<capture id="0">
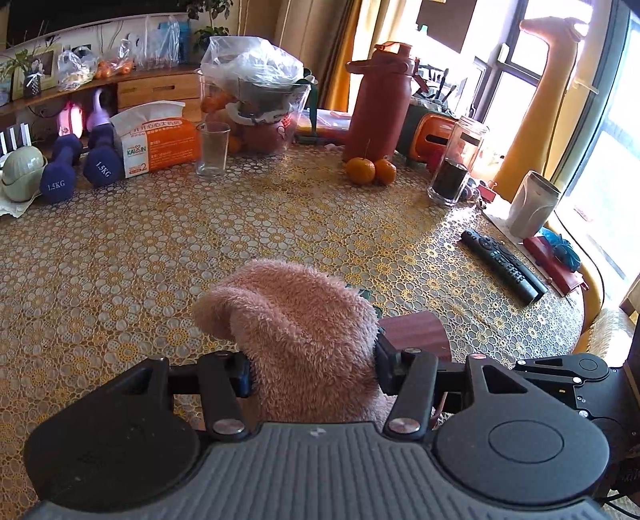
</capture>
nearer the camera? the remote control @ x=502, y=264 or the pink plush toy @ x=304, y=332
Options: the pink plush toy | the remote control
the pink plush toy
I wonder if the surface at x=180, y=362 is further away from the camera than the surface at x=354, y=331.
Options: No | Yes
Yes
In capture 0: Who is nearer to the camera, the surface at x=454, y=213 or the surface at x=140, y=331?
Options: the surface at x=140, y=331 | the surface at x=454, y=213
the surface at x=140, y=331
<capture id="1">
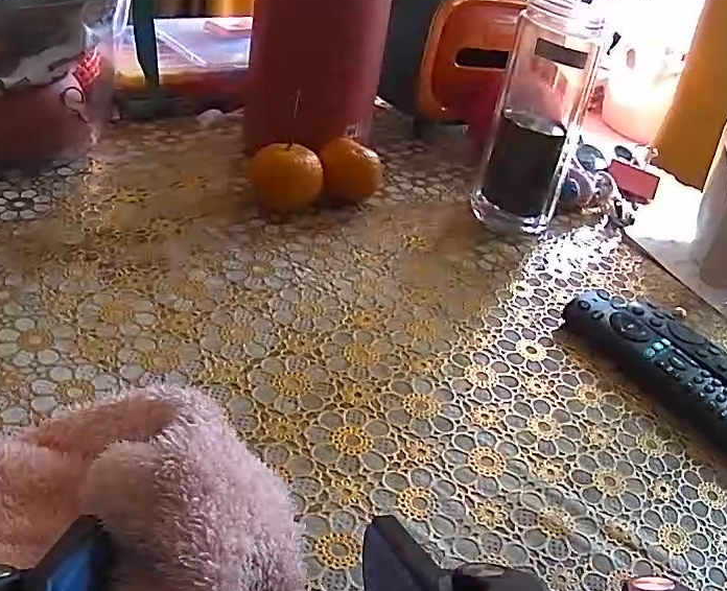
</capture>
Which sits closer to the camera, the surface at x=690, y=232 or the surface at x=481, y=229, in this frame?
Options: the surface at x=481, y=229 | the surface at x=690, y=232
the surface at x=481, y=229
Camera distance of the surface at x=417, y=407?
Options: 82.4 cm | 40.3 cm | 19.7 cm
40.3 cm
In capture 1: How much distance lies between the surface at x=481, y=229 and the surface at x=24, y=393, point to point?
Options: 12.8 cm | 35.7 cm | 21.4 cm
35.7 cm
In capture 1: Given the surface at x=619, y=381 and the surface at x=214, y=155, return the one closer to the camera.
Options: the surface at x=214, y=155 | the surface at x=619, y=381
the surface at x=619, y=381
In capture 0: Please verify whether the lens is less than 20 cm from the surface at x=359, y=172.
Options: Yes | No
No
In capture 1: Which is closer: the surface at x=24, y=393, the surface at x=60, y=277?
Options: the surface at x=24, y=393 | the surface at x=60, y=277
the surface at x=24, y=393
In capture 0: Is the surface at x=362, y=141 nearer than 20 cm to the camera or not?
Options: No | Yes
No
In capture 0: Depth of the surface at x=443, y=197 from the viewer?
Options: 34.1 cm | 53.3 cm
53.3 cm
